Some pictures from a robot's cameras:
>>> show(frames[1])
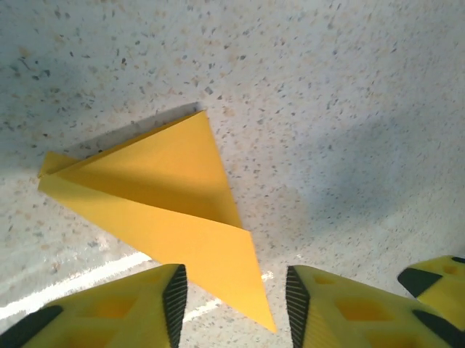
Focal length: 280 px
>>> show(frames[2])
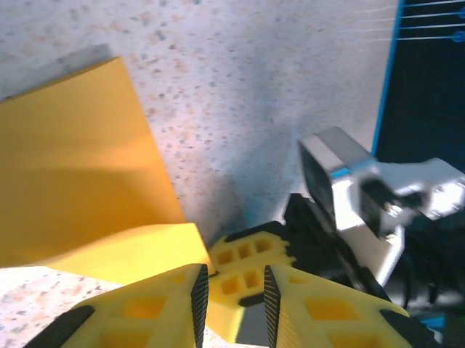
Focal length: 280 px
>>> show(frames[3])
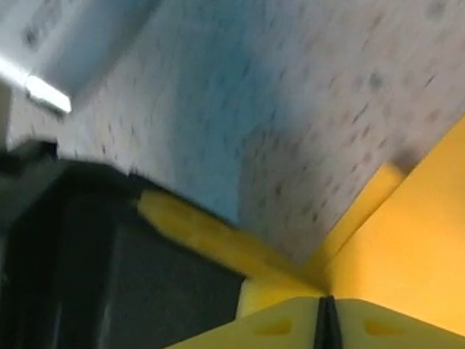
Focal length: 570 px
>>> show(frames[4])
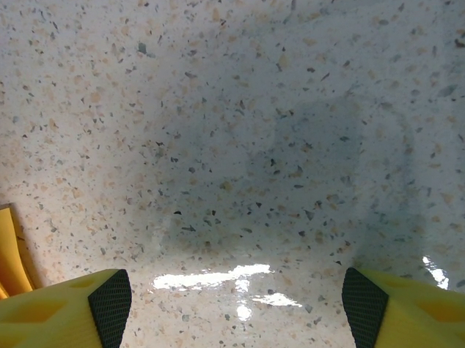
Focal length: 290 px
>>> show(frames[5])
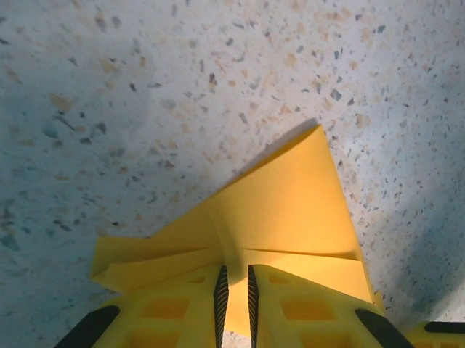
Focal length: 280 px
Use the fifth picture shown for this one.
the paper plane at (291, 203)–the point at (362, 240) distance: 5 cm
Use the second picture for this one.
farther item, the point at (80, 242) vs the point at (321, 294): the point at (80, 242)
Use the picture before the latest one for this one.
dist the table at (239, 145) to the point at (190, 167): 2 cm
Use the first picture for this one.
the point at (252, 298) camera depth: 21 cm
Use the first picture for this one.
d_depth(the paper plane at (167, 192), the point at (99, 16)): 3 cm
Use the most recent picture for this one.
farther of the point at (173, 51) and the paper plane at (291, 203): the paper plane at (291, 203)
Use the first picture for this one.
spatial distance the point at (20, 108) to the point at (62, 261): 7 cm
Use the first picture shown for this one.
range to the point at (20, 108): 11 cm
